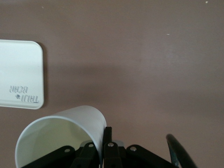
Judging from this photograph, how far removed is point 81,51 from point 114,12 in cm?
15.1

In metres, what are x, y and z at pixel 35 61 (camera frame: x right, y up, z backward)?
(-0.248, 0.073, -0.431)

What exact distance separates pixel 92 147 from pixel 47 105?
395 mm

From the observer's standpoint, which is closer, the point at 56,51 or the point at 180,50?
the point at 180,50

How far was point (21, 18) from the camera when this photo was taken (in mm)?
415

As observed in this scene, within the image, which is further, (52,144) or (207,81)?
(207,81)

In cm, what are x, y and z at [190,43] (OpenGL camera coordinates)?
(22.3, 11.8, -38.7)

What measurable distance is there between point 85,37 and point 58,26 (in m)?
0.090

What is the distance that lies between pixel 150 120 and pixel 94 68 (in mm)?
239

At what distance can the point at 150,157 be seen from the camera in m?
0.097

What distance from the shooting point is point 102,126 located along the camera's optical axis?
15.9 cm

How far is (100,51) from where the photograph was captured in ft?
1.350

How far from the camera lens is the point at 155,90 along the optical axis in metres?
0.416

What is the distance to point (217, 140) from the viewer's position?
16.61 inches

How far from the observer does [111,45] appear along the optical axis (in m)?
0.406

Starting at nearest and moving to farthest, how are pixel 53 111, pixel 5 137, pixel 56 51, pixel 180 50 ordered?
pixel 180 50 → pixel 56 51 → pixel 53 111 → pixel 5 137

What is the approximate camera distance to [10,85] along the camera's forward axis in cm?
45.2
